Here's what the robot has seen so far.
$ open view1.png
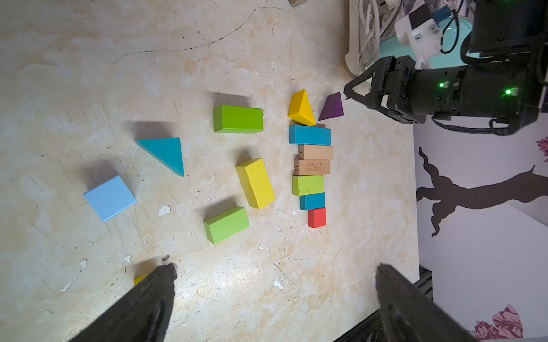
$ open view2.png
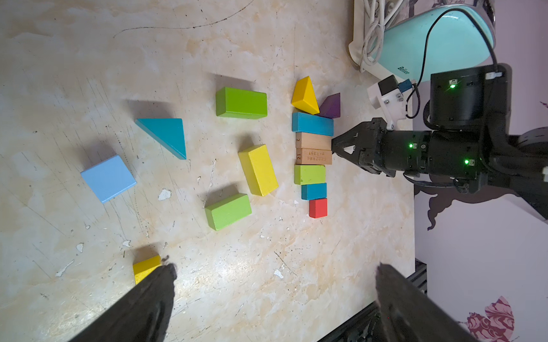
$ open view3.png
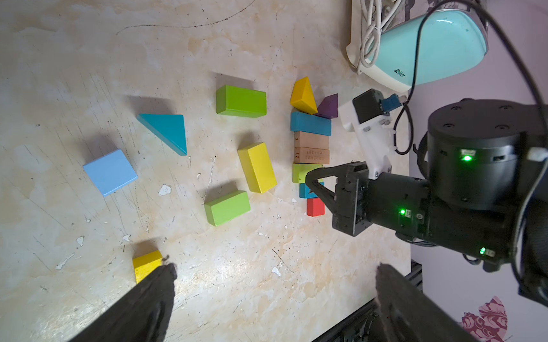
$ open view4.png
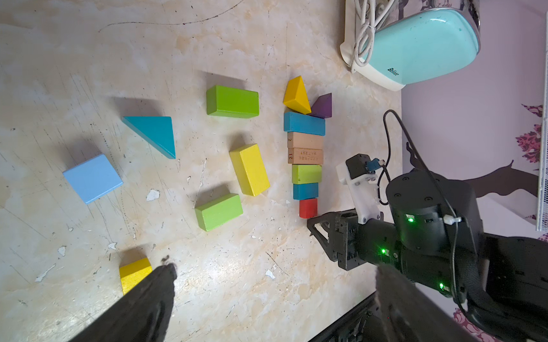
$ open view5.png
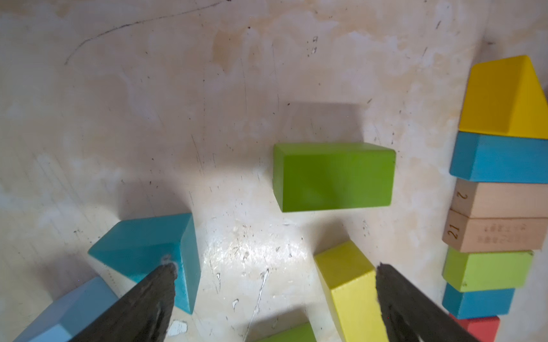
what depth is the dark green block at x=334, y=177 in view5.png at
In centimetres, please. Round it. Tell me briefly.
Close to 11 cm.
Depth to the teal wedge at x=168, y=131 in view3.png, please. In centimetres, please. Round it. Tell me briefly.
21 cm from the camera.
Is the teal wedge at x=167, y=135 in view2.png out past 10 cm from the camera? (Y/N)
Y
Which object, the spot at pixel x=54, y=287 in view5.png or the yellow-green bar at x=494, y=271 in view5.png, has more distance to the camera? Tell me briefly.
My answer is the yellow-green bar at x=494, y=271 in view5.png.
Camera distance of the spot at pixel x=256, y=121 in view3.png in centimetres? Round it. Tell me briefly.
31 cm from the camera.
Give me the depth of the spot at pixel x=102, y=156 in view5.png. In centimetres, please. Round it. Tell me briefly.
Depth: 12 cm.
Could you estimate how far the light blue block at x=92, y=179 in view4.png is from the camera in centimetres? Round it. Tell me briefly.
Roughly 18 cm.
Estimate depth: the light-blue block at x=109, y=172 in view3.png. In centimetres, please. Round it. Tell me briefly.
The camera is 19 cm from the light-blue block at x=109, y=172 in view3.png.
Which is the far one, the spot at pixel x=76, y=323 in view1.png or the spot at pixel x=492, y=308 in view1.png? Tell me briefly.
The spot at pixel x=492, y=308 in view1.png is more distant.
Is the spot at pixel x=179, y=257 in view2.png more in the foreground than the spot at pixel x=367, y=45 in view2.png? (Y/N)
Y
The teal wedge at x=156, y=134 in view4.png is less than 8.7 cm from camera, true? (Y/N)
N
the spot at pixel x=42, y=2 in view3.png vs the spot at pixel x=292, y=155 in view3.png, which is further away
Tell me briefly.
The spot at pixel x=292, y=155 in view3.png is the farther one.
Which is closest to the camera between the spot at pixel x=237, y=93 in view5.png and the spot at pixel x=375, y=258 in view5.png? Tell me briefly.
The spot at pixel x=237, y=93 in view5.png is the nearer one.
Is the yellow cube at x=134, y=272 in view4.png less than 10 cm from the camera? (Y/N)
N
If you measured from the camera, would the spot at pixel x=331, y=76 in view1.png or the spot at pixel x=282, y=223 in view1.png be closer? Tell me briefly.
It's the spot at pixel x=282, y=223 in view1.png.
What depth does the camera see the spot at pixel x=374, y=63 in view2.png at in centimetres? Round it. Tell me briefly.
38 cm or so.
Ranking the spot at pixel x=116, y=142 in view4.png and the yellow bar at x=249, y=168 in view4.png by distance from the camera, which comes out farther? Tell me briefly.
It would be the yellow bar at x=249, y=168 in view4.png.
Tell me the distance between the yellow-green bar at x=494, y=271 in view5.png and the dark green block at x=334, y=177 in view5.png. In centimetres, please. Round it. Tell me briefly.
Somewhere around 16 cm.
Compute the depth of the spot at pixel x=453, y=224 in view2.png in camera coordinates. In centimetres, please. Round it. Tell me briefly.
Depth: 64 cm.
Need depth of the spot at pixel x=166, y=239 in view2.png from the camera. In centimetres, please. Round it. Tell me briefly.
Looks like 24 cm.
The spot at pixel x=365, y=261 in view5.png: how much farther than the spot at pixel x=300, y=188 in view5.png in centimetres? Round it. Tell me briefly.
The spot at pixel x=365, y=261 in view5.png sits 3 cm further back.
